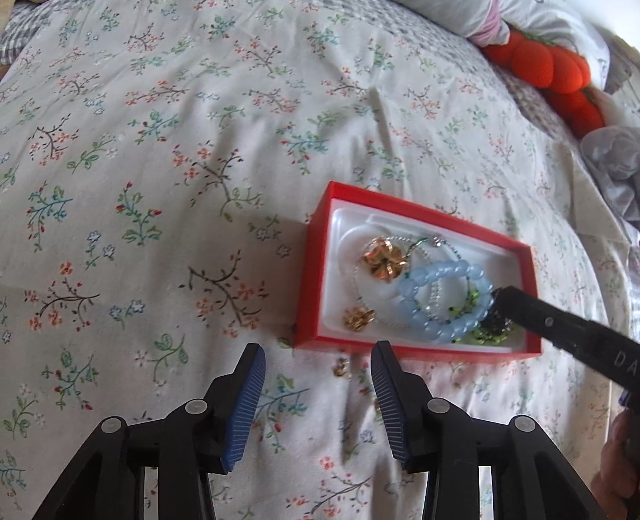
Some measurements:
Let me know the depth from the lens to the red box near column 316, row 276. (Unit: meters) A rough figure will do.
roughly 0.16 m
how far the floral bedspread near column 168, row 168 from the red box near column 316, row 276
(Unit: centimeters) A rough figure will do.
roughly 14 cm
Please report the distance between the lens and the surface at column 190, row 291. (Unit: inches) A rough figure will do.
roughly 7 in
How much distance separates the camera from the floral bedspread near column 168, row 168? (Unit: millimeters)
roughly 189 mm
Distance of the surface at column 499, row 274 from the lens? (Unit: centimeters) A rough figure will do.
roughly 20 cm
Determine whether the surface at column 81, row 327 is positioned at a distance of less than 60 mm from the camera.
no
